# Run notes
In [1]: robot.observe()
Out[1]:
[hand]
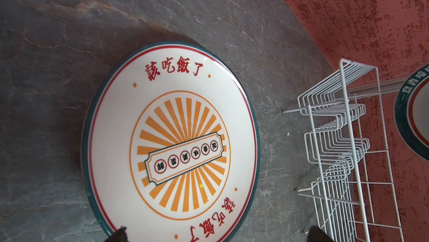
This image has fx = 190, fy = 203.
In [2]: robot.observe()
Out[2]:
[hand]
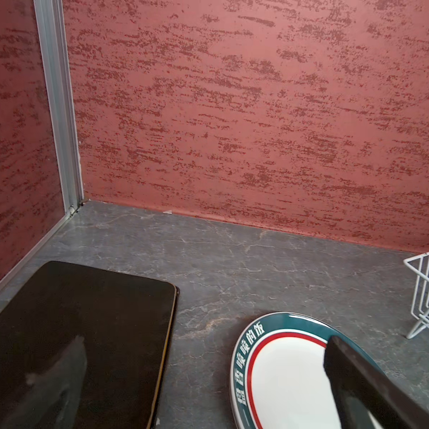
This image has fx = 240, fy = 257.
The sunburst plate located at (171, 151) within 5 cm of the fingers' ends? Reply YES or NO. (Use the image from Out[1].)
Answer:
NO
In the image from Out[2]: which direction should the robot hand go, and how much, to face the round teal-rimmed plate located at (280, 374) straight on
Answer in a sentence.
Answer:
To face the round teal-rimmed plate located at (280, 374) head-on, the hand should translate 9.8 cm right and 22.0 cm down.
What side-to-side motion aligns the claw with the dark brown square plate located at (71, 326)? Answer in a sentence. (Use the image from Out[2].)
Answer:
The lateral move that lines the hand up with the dark brown square plate located at (71, 326) is 16.1 cm left.
